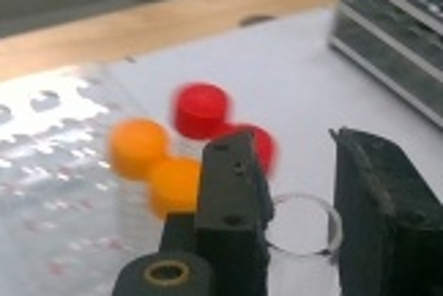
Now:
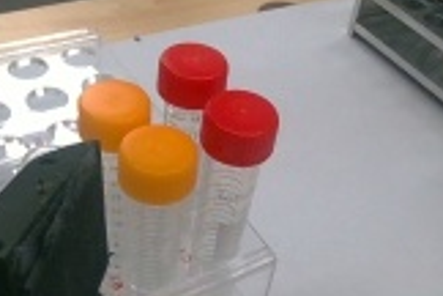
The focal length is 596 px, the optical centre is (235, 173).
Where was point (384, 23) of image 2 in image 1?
[357, 35]
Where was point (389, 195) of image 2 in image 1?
hidden
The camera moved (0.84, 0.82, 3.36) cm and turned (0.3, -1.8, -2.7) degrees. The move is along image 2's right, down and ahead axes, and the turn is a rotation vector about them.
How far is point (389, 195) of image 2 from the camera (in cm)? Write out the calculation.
Match in image 1: hidden, so can't triangulate
Depth by eye ≈ 33.1 cm
